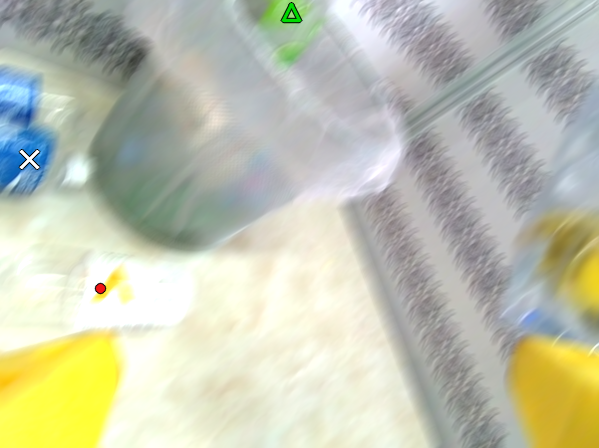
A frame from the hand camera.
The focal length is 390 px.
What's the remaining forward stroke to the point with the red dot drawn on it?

~20.2 centimetres

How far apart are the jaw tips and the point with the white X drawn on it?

~37.2 centimetres

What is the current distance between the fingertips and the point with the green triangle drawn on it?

~42.0 centimetres

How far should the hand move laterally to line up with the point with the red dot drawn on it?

left: 18.4 centimetres

